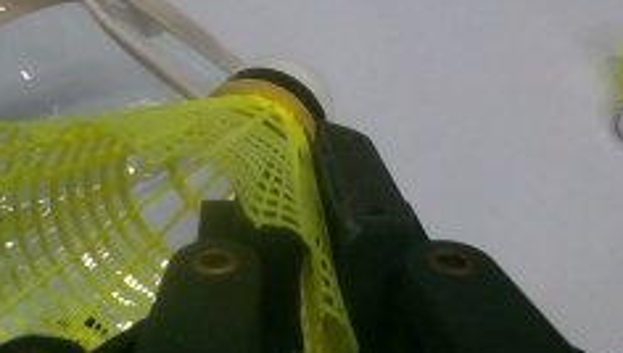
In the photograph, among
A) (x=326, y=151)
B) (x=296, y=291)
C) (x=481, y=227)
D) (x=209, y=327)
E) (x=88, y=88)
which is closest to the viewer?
(x=209, y=327)

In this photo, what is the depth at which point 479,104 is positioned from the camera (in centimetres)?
42.8

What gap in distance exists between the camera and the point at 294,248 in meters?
0.09

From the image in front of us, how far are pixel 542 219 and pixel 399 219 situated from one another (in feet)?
1.16

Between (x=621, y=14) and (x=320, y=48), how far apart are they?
282mm

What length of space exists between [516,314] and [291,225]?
34mm

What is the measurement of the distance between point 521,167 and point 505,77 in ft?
0.24

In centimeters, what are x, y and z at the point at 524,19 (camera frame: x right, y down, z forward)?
(16.9, -12.7, 47.5)

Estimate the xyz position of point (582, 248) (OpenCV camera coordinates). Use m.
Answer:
(0.177, 0.047, 0.407)

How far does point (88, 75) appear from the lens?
1.109 feet

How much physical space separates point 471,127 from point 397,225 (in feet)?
1.16

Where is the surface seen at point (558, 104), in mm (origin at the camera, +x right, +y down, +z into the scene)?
(183, -55, 451)

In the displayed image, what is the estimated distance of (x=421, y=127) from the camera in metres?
0.41

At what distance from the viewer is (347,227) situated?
0.265 ft

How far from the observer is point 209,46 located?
261mm

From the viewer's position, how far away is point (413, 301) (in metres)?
0.07

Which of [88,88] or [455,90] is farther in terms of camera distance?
[455,90]

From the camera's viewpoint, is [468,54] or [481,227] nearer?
[481,227]

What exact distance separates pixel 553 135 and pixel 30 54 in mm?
365

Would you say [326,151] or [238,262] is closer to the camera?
[238,262]

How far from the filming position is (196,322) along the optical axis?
2.48 inches

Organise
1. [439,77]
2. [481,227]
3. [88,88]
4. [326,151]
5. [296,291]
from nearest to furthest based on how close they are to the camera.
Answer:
[296,291] < [326,151] < [88,88] < [481,227] < [439,77]

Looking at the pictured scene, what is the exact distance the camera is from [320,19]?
0.41 metres
